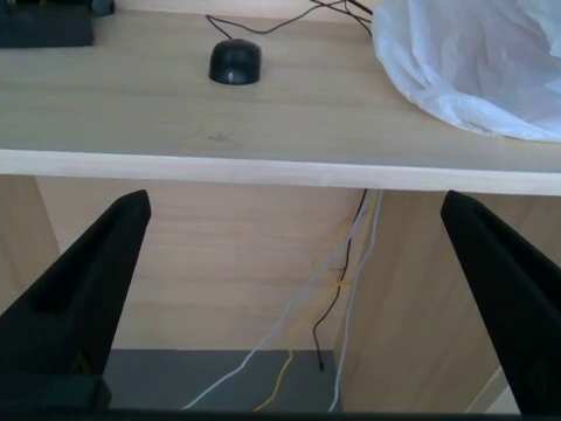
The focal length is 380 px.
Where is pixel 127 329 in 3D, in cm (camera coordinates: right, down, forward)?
(-43.7, 34.0, 107.3)

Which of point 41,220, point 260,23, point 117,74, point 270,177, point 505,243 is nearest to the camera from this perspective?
point 505,243

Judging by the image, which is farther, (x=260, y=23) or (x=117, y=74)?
(x=260, y=23)

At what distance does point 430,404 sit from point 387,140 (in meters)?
0.54

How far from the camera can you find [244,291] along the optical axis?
99.9 cm

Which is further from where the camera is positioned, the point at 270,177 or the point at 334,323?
the point at 334,323

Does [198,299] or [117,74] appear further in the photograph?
[198,299]

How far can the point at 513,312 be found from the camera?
9.5 cm

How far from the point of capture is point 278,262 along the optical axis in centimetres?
94.5

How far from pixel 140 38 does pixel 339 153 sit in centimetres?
35.6

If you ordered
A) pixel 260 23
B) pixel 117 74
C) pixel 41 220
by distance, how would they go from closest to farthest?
pixel 117 74 < pixel 260 23 < pixel 41 220

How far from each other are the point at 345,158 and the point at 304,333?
947mm

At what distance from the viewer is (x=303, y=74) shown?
1.317 ft

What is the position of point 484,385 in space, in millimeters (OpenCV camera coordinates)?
(268, 231, 505)

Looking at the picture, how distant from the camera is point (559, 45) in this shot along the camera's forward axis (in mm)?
245

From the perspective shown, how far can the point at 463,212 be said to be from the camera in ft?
0.40

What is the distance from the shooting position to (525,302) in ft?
0.30

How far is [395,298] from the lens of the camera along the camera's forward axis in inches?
29.72

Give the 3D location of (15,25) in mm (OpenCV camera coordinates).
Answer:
(-316, -221, 448)

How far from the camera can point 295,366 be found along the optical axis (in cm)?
111.4

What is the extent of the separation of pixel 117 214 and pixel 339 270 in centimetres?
88.9

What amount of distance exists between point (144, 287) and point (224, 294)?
20.8 centimetres
